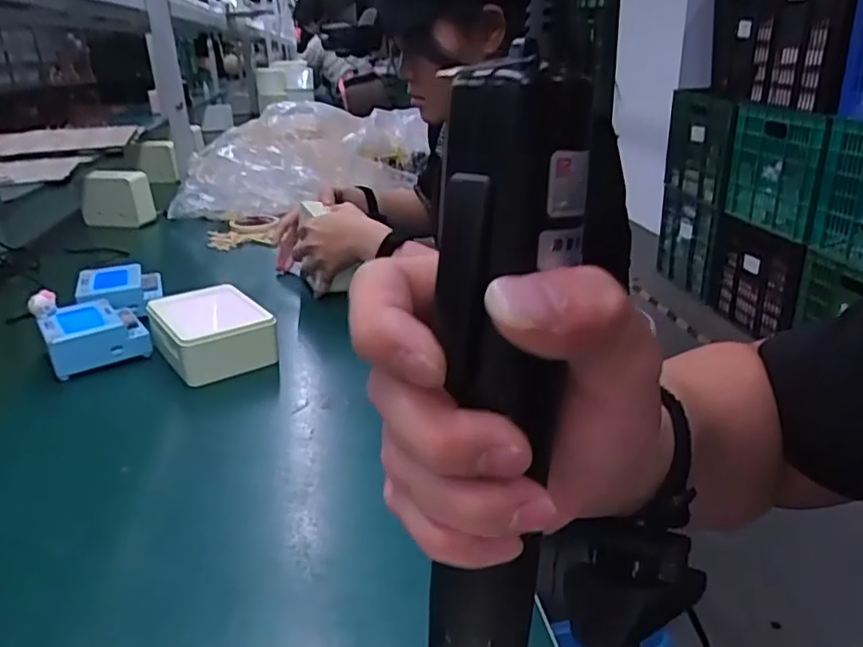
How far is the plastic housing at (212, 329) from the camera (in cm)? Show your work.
Endpoints: (155, 347), (276, 320)
Physical span ≈ 14.0 cm
Span in pixels = √((276 − 155)² + (347 − 320)²) = 124 px
Focal length ≈ 630 px
Depth = focal length × physical span / span in pixels = 630 × 14.0 / 124 = 71.1 cm
